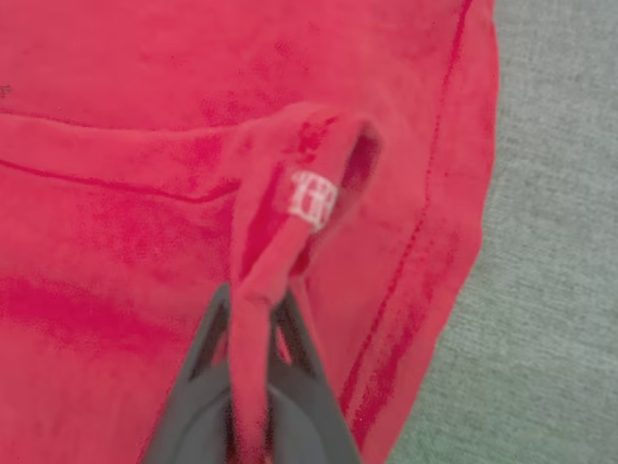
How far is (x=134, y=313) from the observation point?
132mm

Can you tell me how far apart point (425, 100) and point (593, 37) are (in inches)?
2.88

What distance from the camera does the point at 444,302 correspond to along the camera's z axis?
14.3 centimetres

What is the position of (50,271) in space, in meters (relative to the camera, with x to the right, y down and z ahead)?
(-0.067, 0.010, 0.133)

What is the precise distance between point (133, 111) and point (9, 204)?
45mm

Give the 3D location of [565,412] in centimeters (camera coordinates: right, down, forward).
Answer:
(6.3, 4.5, 14.5)

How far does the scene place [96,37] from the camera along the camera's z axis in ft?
0.547

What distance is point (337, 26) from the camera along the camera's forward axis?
5.94 inches

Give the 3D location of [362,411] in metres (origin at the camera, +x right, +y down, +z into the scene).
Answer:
(0.012, 0.041, 0.129)

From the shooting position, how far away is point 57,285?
13.4cm

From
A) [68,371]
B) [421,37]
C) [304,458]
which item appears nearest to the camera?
[304,458]

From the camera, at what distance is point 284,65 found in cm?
15.6

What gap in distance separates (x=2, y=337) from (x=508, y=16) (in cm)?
18.7

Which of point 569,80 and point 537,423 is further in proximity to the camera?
point 569,80

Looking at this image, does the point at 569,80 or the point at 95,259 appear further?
the point at 569,80

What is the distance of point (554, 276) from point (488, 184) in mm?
30

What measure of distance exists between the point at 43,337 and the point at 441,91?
0.422ft

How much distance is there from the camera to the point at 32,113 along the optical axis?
0.507 ft

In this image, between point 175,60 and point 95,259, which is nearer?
point 95,259

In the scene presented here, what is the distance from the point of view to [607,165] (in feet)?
0.551

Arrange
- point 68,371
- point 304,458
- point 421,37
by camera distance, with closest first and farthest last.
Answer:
1. point 304,458
2. point 68,371
3. point 421,37

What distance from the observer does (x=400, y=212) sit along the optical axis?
0.139m

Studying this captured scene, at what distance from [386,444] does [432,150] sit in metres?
0.077
